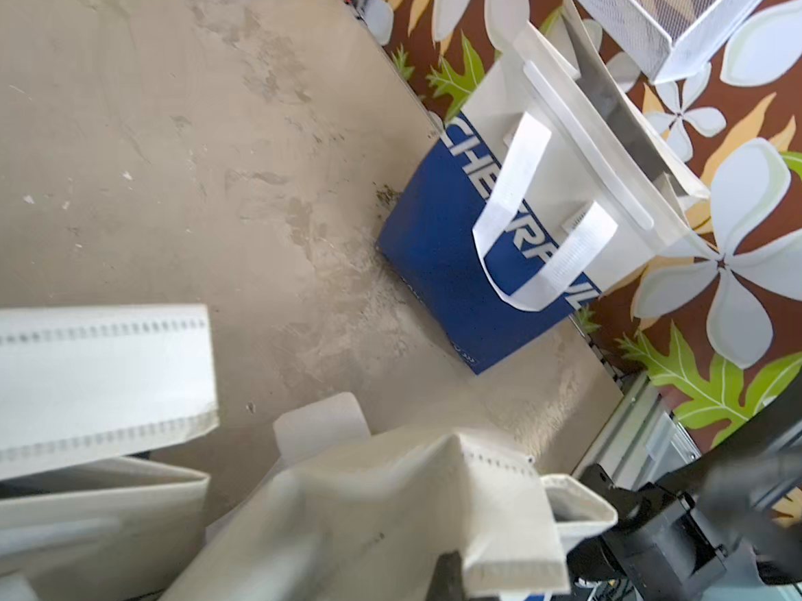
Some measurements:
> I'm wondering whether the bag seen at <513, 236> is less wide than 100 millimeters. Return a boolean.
False
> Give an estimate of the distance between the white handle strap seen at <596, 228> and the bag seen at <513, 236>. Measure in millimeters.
About 77 millimeters apart.
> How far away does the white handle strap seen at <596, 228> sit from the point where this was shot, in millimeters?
It's about 352 millimeters away.
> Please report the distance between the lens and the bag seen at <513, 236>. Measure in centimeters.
40.3 centimeters.
